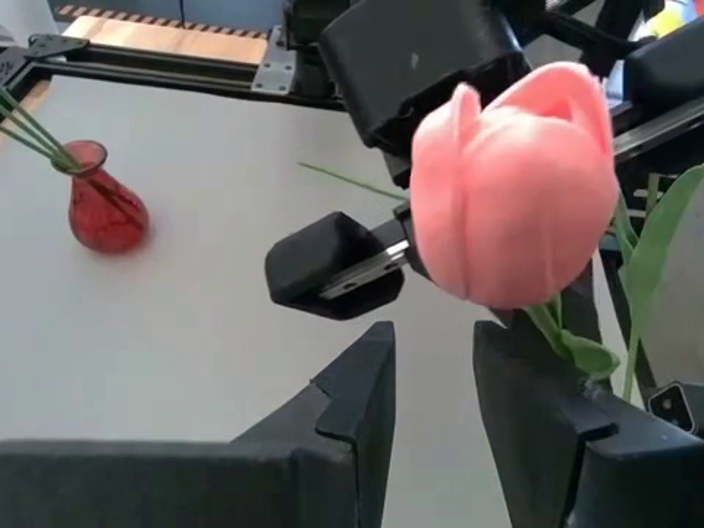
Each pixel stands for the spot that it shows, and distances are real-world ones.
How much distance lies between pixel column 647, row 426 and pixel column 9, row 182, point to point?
63.8 cm
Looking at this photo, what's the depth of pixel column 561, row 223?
6.9 cm
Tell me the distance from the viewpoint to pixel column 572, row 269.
7.7 cm
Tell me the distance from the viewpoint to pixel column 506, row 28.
11.9 cm
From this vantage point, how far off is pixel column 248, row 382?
41.5 cm
